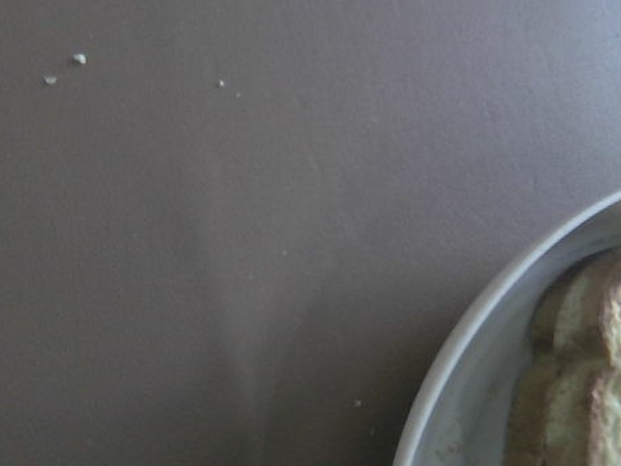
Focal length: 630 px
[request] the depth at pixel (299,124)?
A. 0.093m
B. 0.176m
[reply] B.
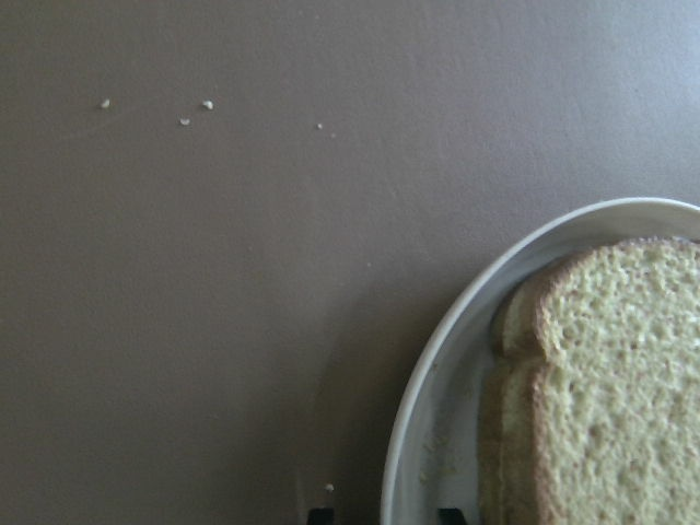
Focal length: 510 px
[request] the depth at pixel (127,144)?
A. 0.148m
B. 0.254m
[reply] A.
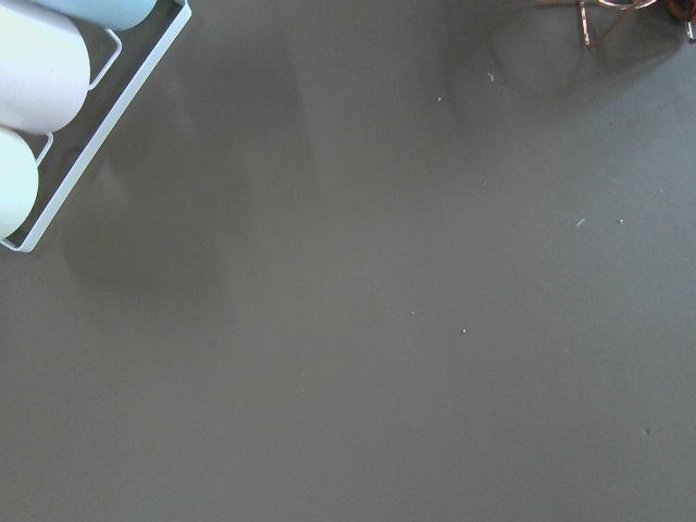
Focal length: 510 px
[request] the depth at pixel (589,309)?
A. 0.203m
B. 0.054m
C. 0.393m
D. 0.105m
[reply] C.
